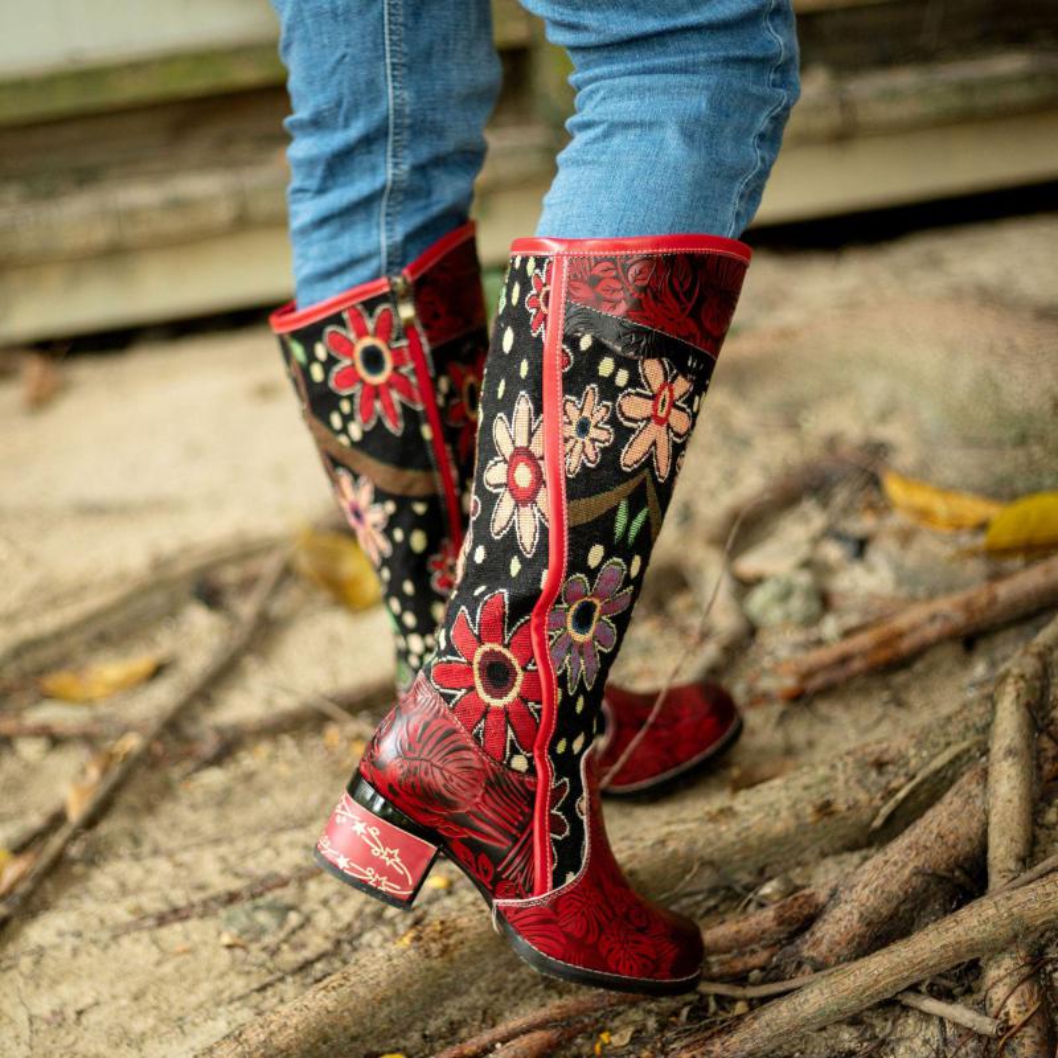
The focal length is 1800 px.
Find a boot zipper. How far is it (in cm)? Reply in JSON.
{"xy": [429, 402], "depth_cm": 113.7}
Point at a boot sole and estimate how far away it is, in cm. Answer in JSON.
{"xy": [497, 919], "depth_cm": 105.6}
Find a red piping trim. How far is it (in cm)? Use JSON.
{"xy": [550, 586], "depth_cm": 97.7}
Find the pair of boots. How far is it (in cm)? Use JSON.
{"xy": [521, 569], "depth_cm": 98.3}
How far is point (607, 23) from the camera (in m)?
0.945
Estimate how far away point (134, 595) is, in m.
1.669
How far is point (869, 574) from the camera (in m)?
1.550
